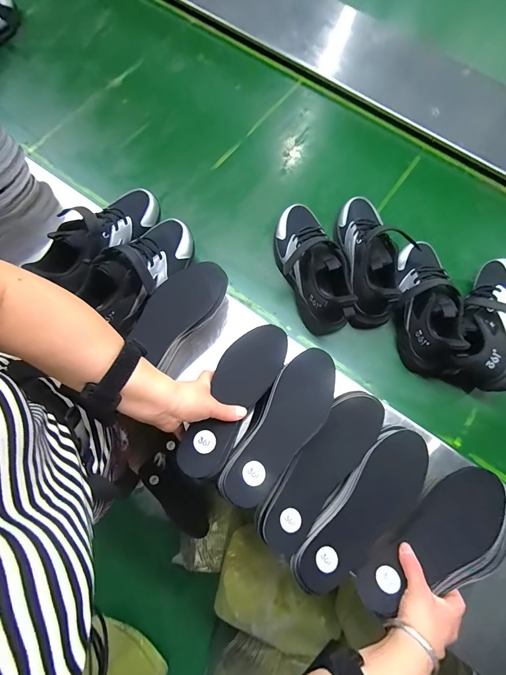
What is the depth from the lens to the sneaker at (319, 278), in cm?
53.4
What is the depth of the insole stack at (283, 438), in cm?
38.8
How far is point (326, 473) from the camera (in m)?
0.41
